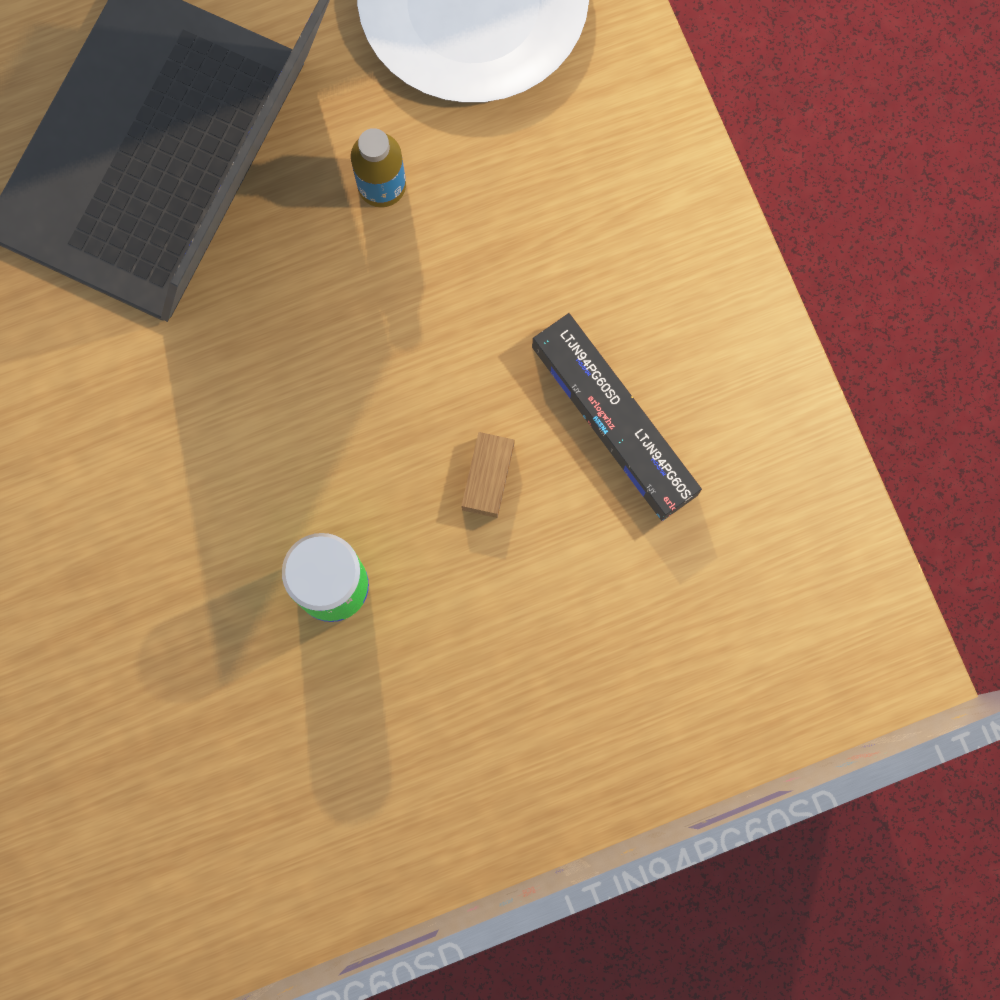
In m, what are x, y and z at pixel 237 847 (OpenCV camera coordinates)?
(-0.257, 0.341, 1.615)

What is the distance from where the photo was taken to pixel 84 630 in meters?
1.653

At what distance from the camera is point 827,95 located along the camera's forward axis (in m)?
2.509

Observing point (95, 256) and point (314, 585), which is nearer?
point (314, 585)

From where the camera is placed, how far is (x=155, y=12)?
1.758 meters

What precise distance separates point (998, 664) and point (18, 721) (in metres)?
1.391

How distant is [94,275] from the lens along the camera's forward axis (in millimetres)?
1707

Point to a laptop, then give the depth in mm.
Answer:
[147, 148], 1730 mm

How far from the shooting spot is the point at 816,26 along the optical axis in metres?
2.529

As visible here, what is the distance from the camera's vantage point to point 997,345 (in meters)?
2.439

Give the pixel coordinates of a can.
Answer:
(325, 577)

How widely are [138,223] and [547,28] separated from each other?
48.0 cm

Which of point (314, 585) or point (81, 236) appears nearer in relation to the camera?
point (314, 585)

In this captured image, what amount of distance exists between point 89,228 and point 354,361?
1.019 feet

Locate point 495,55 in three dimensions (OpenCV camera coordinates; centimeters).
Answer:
(-0.5, -47.4, 175.7)

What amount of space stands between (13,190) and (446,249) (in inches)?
18.01

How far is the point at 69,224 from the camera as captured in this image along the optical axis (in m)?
1.717

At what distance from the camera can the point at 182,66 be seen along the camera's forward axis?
1.747 meters

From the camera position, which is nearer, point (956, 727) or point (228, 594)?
point (956, 727)
